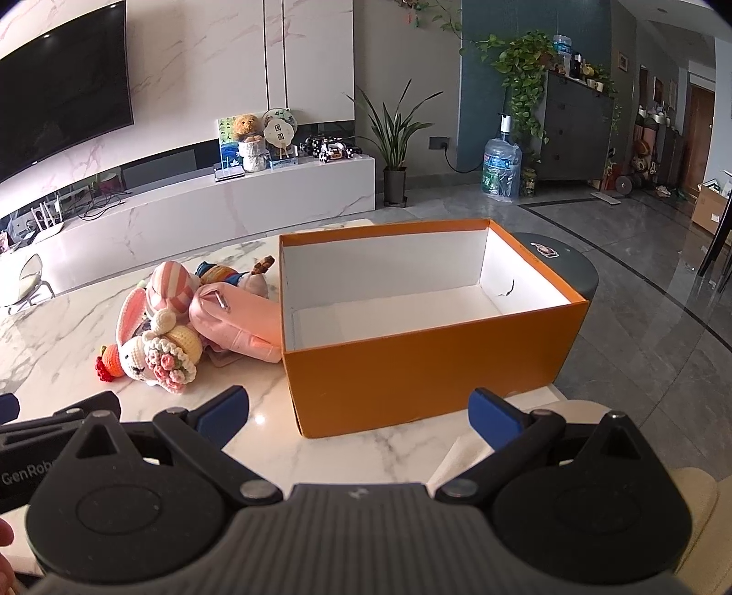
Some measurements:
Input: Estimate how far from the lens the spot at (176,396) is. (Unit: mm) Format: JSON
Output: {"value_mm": 347}
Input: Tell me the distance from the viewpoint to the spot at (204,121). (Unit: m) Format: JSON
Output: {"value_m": 1.428}
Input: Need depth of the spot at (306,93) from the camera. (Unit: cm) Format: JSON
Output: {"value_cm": 156.0}
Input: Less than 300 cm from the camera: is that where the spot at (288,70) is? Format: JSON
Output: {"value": true}
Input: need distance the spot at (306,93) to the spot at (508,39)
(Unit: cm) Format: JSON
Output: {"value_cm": 157.1}
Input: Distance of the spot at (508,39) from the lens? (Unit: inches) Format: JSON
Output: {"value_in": 67.6}
